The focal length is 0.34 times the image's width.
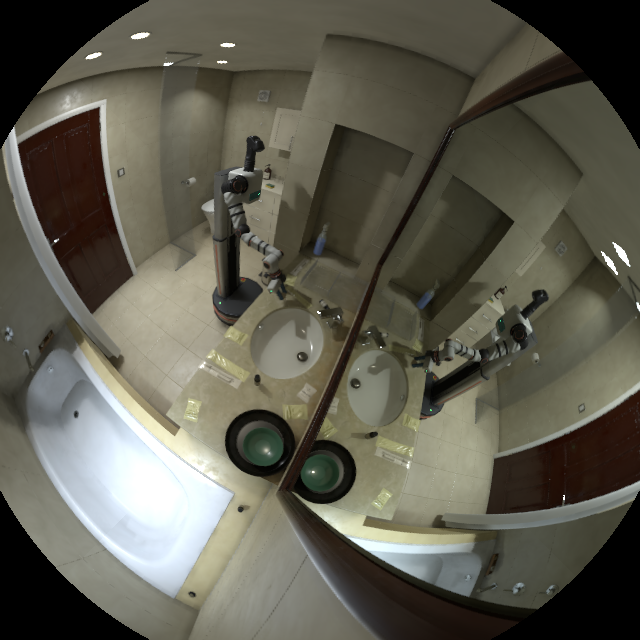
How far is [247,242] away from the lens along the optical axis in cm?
109.8

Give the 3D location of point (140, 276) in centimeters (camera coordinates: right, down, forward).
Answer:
(-217.2, -52.6, 198.1)

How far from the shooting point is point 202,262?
236.0 centimetres

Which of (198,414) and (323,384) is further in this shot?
(323,384)

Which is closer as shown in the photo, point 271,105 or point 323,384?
point 323,384

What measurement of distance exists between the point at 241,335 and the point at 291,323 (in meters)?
0.344

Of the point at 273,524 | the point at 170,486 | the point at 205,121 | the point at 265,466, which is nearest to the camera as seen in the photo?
the point at 273,524

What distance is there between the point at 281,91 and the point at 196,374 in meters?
2.945

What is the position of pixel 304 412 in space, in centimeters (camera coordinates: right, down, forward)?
(-6.9, 41.4, 91.7)

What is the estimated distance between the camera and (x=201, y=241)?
2.584m

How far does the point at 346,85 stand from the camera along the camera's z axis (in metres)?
0.658

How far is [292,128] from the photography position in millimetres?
1669

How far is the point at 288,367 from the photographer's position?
116.8cm

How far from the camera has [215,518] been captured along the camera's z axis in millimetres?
664

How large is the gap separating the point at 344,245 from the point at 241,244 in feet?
5.686

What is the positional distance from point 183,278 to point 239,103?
2.414 meters

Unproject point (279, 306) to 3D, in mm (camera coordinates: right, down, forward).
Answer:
(-233, -78, 1241)

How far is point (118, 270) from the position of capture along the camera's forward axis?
1.684 metres

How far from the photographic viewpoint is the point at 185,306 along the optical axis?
1.948 metres

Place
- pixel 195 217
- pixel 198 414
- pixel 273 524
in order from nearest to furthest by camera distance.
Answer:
pixel 273 524, pixel 198 414, pixel 195 217

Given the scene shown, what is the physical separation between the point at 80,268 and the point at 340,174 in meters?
2.534

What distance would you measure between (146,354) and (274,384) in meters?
1.487

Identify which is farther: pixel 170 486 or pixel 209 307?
pixel 209 307
